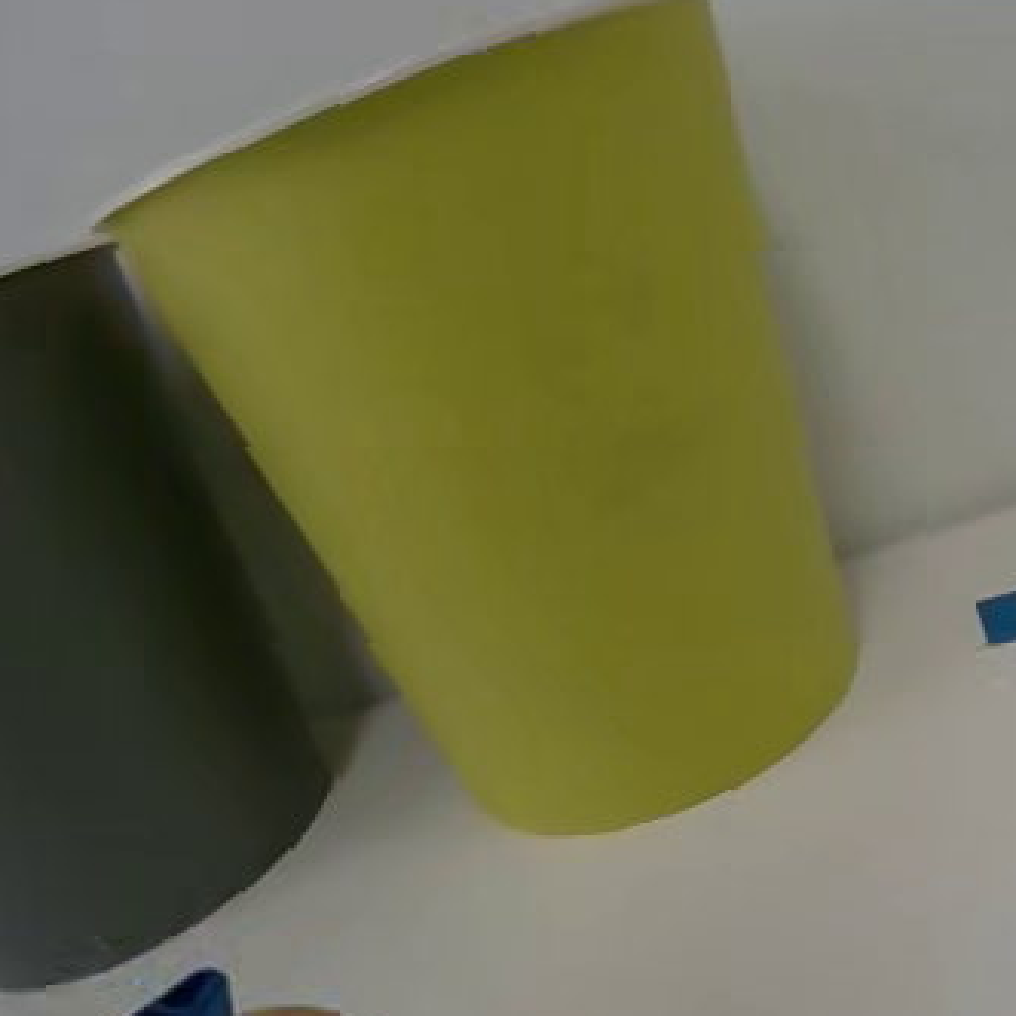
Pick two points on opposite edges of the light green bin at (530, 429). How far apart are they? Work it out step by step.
Real size ≈ 22.8 cm
Edges: (391, 83), (698, 804)
Size in the image = √((698 - 391)² + (804 - 83)²) = 784 px
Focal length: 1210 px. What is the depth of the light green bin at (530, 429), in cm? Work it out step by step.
Depth = focal length × real size / size in the image = 1210 × 22.8 / 784 = 35.2 cm
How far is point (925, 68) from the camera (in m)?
0.457
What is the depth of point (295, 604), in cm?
54.3
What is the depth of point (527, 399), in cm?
33.1
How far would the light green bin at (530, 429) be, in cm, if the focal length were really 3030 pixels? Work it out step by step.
Depth = focal length × real size / size in the image = 3030 × 22.8 / 784 = 88.1 cm
